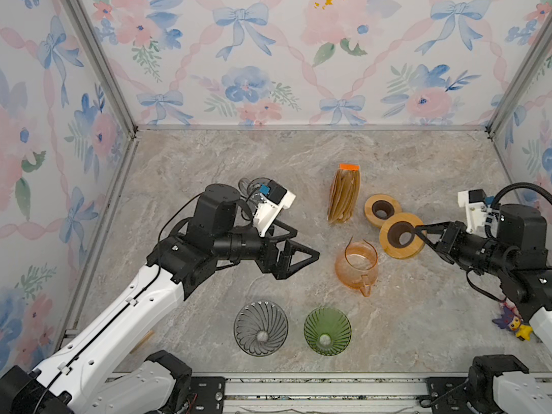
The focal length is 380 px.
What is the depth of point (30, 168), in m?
0.792
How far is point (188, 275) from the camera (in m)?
0.531
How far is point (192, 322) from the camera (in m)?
0.853
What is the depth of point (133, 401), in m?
0.552
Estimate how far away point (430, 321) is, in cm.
86.2
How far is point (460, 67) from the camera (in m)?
1.120
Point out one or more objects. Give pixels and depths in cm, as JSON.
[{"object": "green glass dripper", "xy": [327, 331], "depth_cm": 82.1}, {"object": "orange glass carafe", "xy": [354, 270], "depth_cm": 95.2}, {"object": "aluminium mounting rail", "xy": [216, 401], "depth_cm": 74.8}, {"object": "grey glass dripper", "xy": [262, 328], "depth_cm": 82.3}]
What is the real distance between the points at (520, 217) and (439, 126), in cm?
75.2
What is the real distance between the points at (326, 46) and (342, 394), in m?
0.856
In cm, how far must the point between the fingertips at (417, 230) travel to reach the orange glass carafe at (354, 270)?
24.1
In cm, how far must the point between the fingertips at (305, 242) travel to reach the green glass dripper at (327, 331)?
24.4
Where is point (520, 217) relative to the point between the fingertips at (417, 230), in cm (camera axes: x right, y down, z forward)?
9.5, -5.2, -18.9
